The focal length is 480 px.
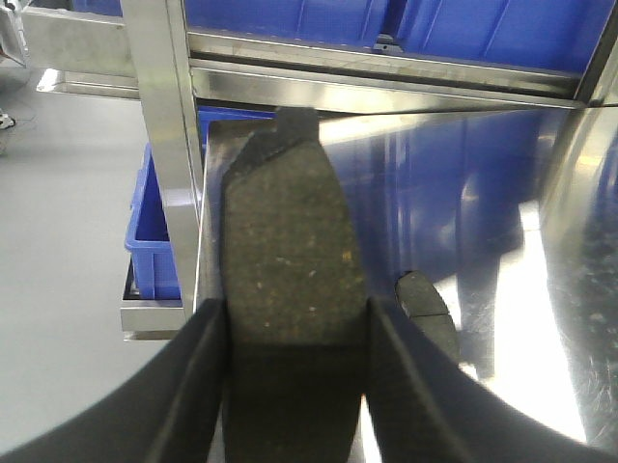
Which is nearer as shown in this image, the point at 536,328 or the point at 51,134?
the point at 536,328

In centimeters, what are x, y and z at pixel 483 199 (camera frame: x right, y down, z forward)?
(20.0, -1.3, 51.1)

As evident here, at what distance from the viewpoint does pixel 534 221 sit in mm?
483

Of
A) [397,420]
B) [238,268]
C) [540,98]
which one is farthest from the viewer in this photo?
[540,98]

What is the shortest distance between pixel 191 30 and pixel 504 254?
45.6 centimetres

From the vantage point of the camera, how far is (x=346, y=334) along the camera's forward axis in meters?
0.108

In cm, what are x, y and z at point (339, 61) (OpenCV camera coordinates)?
(5.8, -20.2, 64.3)

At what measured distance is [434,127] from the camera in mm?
625

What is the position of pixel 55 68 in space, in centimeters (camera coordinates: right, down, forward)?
(-30.1, -17.9, 60.0)

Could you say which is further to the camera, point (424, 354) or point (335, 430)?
point (335, 430)

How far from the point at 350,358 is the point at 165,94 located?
537 mm

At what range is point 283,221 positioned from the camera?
11.3 centimetres

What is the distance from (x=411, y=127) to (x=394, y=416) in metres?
0.571

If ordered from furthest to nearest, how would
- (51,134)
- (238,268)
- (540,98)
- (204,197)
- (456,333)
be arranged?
(51,134) → (540,98) → (204,197) → (456,333) → (238,268)

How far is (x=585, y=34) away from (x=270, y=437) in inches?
31.51

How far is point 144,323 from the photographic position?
3.106 ft

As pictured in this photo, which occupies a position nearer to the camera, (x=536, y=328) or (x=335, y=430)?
(x=335, y=430)

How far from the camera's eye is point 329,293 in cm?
10.9

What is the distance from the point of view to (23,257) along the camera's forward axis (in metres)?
1.536

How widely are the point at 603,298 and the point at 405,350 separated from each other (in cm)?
40.0

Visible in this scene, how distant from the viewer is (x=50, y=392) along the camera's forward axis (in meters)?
1.183

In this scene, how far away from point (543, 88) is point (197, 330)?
75.4 centimetres

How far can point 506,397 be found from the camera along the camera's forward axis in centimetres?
33.2
